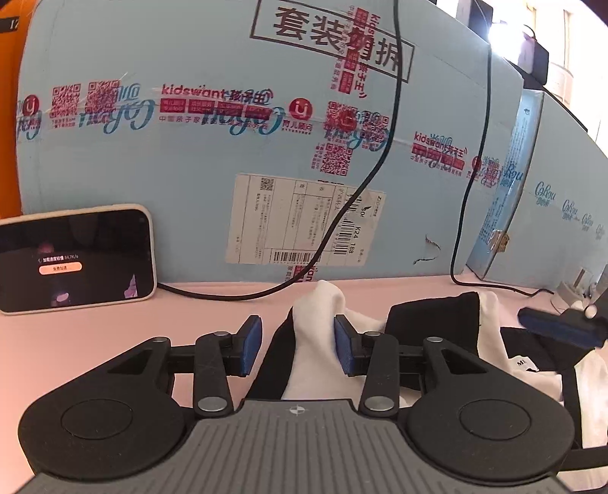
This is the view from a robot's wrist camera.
Prompt: depth from camera for point <167, 291>
Response: The depth is 210 mm.

Prompt: Which is nearer to us in this shot, point <400, 174> or point <320, 76>?
Response: Going with point <320, 76>.

Prompt: Looking at this photo, is point <257, 45> or point <498, 72> farther from where the picture was taken?
Response: Point <498, 72> is further away.

Prompt: What's the range from the camera to point <140, 225>?
Response: I'd say 175 mm.

Prompt: how far between point <320, 76> and point <140, 225>
Response: Around 162 mm.

Prompt: Can you tell how far point <523, 151> is from the camera?
Response: Somewhere near 251 mm.

Prompt: Distance between point <498, 72> and point <400, 174> please
Response: About 175 mm apart.

